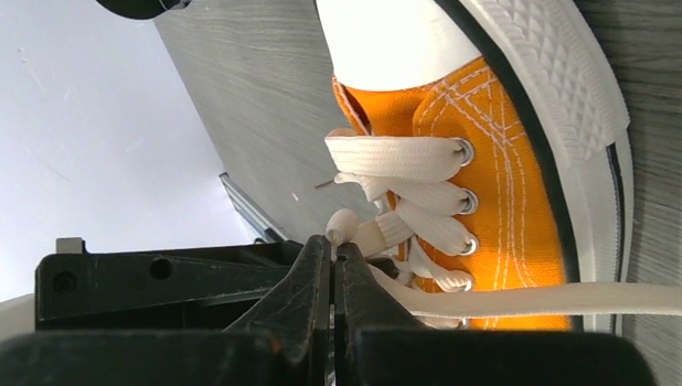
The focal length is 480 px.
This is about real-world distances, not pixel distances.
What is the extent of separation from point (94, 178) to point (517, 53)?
2.513 ft

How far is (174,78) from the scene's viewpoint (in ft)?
2.461

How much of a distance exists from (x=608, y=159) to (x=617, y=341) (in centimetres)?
10.3

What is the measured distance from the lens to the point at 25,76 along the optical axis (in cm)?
65.1

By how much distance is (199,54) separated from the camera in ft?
1.662

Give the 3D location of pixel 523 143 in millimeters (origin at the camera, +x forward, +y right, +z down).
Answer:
(120, 46, -12)

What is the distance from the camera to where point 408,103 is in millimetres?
131

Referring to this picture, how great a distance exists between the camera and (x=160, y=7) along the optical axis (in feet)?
1.030

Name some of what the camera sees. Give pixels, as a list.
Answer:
- white lace [355,232]

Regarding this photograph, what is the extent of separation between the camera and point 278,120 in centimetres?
39.3

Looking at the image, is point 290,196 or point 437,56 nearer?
point 437,56

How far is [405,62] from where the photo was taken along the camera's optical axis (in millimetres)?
124

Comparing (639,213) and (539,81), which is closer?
(539,81)

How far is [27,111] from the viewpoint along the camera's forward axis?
0.666m

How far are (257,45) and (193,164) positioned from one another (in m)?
0.521

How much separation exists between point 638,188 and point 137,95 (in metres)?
0.733

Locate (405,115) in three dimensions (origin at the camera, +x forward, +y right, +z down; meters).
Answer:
(0.135, 0.018, -0.022)

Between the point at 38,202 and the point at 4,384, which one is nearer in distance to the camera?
the point at 4,384
